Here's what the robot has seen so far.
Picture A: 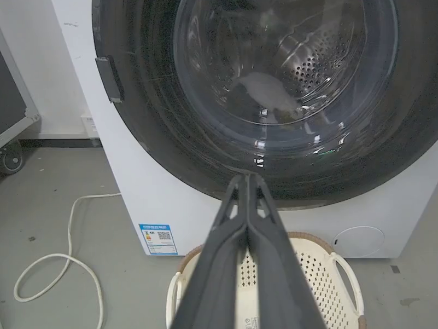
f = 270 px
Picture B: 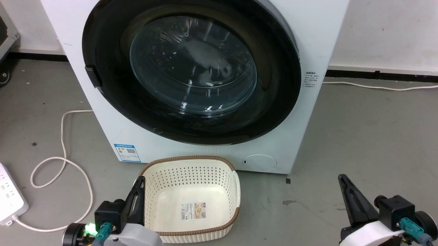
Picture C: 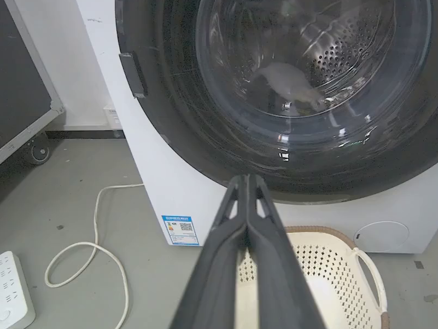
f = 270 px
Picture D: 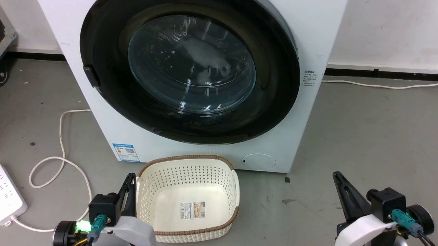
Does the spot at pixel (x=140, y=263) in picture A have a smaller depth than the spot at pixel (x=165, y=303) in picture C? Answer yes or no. No
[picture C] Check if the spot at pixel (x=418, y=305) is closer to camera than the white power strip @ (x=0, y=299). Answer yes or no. Yes
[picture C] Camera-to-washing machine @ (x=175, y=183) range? 21.8 inches
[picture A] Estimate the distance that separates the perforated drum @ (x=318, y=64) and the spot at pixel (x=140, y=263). 24.4 inches
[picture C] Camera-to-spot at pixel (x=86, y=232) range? 32.6 inches
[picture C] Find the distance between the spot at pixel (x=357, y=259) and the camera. 18.2 inches
